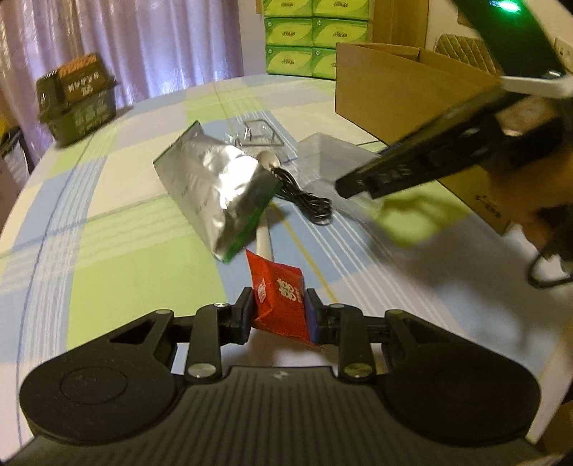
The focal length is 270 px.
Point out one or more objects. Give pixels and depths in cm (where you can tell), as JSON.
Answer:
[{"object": "coiled black cable", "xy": [304, 201]}, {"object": "red packet", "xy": [281, 298], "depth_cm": 13.8}, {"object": "cardboard box", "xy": [401, 86], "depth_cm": 27.1}, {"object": "silver foil bag", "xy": [218, 186], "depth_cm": 21.5}]

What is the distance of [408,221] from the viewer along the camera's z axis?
0.239 metres

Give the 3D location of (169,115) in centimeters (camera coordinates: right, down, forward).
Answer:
(-22.2, -22.6, 46.3)

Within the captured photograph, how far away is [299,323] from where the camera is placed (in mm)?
133

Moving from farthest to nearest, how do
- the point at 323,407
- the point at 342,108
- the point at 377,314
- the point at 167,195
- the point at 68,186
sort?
1. the point at 342,108
2. the point at 68,186
3. the point at 167,195
4. the point at 377,314
5. the point at 323,407

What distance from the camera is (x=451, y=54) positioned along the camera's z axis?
2.048 feet

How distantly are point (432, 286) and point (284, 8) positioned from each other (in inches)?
26.34

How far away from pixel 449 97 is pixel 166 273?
0.325 metres

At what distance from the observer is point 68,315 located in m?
0.172

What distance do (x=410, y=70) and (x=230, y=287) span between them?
301mm

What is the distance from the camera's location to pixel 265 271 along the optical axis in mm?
149

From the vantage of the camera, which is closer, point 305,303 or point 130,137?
point 305,303

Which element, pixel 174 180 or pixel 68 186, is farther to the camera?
pixel 68 186

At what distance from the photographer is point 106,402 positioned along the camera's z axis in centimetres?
4.1

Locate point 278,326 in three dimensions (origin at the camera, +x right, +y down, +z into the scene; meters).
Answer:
(-0.002, 0.049, 0.131)

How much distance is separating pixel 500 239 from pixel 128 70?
160.0cm

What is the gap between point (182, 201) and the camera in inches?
9.48

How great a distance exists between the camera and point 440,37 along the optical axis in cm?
62.8
